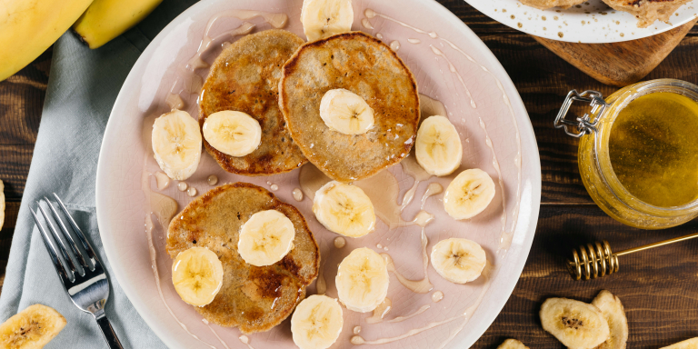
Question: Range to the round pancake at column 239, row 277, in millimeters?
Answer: 308 mm

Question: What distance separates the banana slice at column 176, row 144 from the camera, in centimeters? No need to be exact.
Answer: 29 cm

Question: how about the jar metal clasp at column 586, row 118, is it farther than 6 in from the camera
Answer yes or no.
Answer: yes

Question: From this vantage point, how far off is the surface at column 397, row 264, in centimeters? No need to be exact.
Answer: 32 cm

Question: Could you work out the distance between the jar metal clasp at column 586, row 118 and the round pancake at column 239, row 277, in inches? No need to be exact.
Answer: 10 in

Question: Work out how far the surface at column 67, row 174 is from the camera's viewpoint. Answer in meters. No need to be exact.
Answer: 0.33 m

